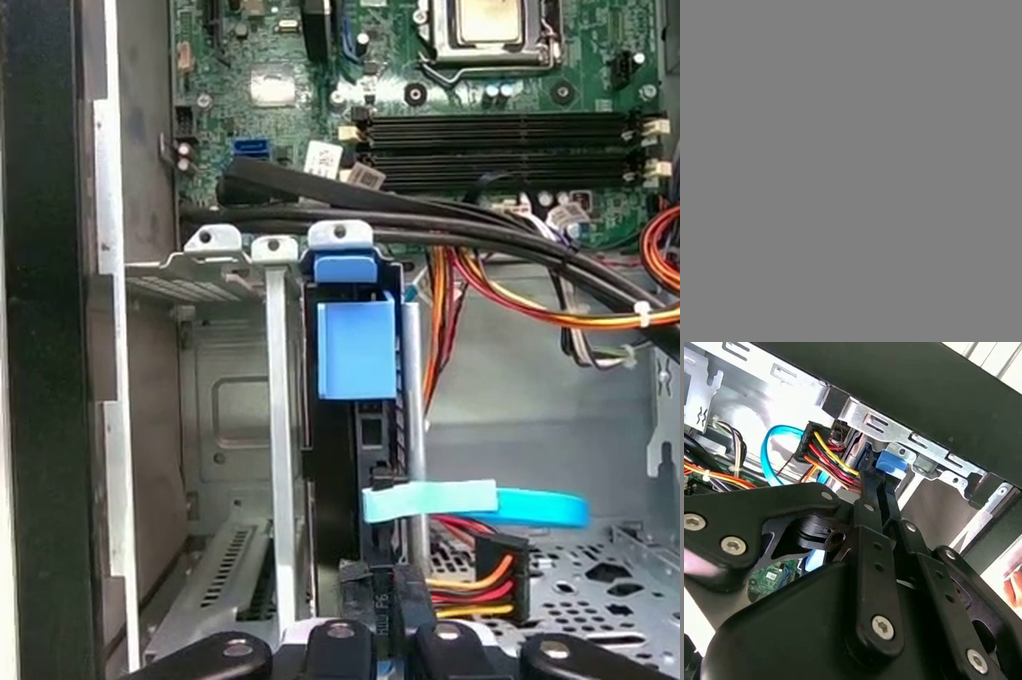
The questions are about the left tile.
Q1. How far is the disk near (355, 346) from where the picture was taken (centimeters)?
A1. Looking through the camera, the disk near (355, 346) is about 16.7 cm away.

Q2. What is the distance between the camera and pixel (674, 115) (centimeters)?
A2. Seen from the camera, pixel (674, 115) lies at a depth of 32.2 cm.

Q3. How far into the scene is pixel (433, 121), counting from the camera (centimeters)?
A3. Along the camera's viewing axis, pixel (433, 121) is 30.6 cm out.

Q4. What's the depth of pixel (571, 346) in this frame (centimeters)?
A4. The z-distance from the camera to pixel (571, 346) is 27.2 cm.

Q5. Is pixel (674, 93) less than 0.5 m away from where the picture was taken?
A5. Yep

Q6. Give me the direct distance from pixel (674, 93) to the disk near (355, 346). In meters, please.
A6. Going straight from pixel (674, 93) to the disk near (355, 346) covers 0.267 m.

